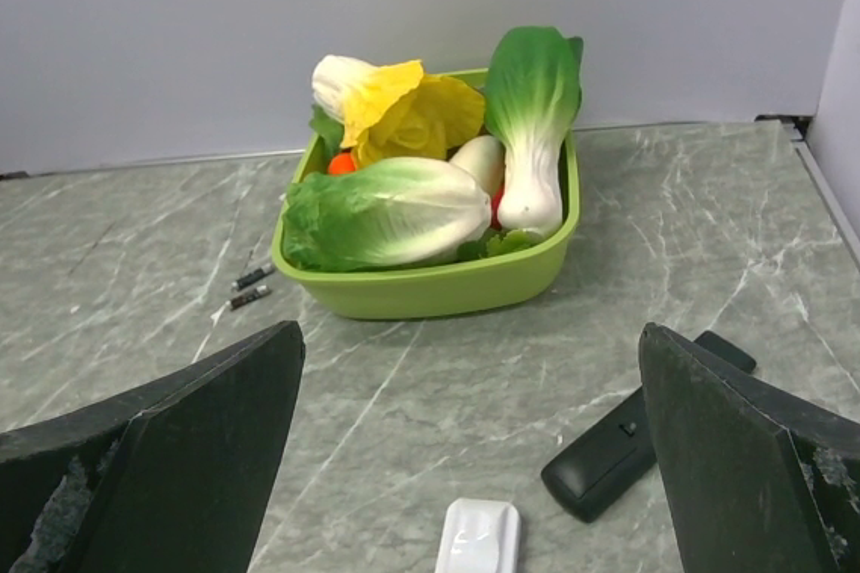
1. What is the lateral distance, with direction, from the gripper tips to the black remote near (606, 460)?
8.4 centimetres right.
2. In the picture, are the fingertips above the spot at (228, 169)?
No.
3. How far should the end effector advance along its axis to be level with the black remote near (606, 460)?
Approx. 7.4 centimetres.
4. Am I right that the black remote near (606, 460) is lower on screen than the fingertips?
Yes.
